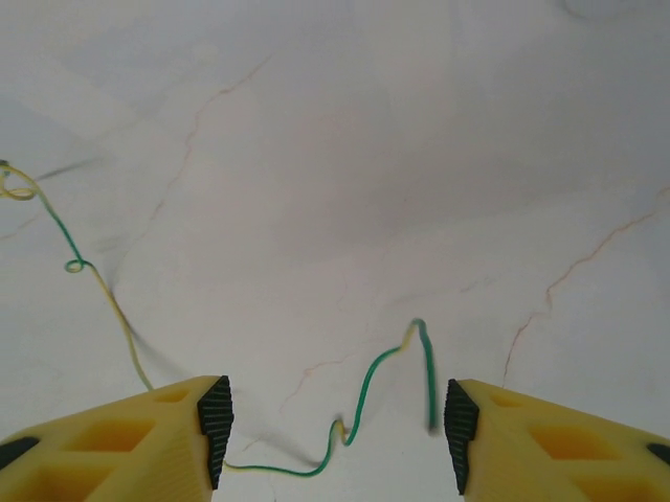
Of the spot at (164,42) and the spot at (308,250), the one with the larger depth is the spot at (164,42).
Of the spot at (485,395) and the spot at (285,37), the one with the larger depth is the spot at (285,37).
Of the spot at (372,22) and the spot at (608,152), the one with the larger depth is the spot at (372,22).
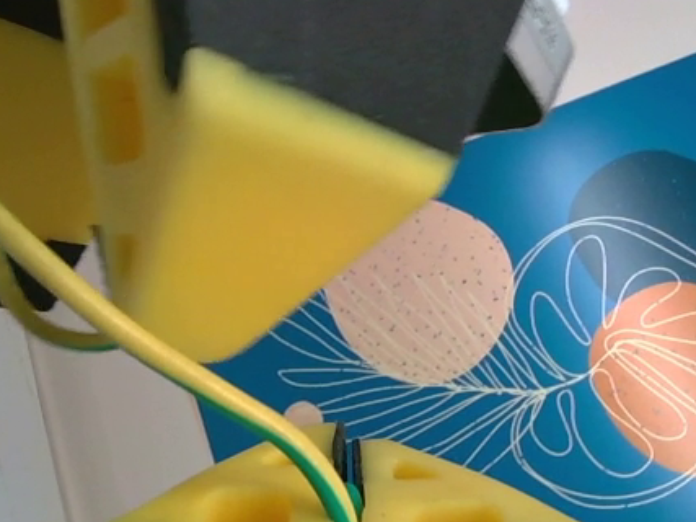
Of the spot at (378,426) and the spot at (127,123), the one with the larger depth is the spot at (378,426).
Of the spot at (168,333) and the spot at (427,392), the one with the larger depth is the spot at (427,392).
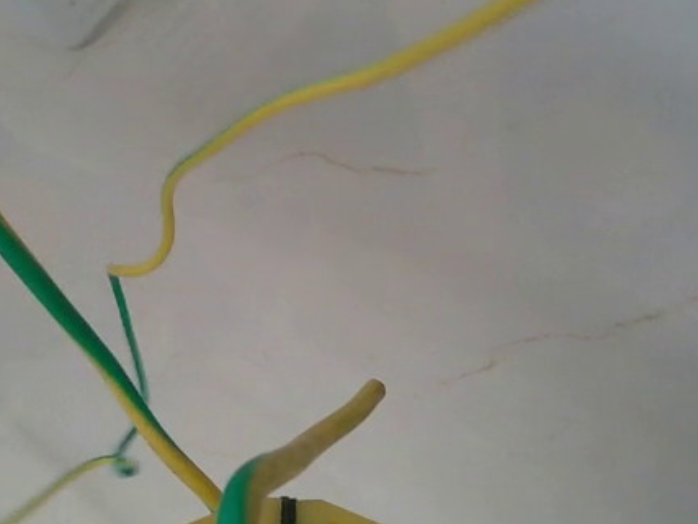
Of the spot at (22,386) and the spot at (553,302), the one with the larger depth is the spot at (22,386).
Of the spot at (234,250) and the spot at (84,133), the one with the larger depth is the spot at (84,133).
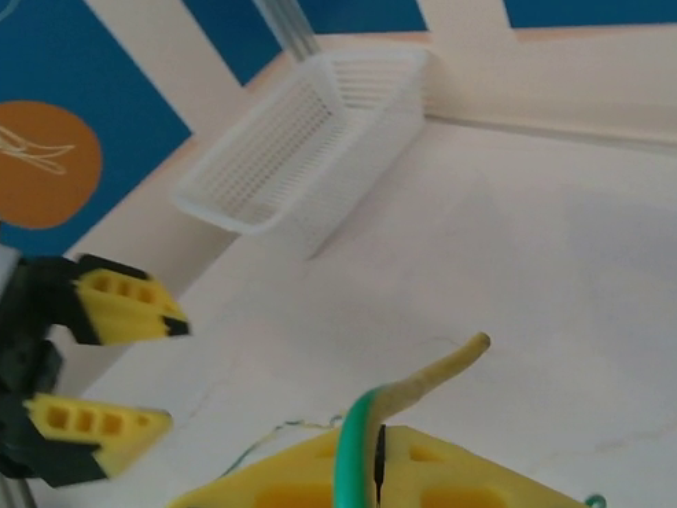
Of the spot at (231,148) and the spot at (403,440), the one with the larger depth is the spot at (231,148).
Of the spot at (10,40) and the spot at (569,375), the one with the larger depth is the spot at (10,40).
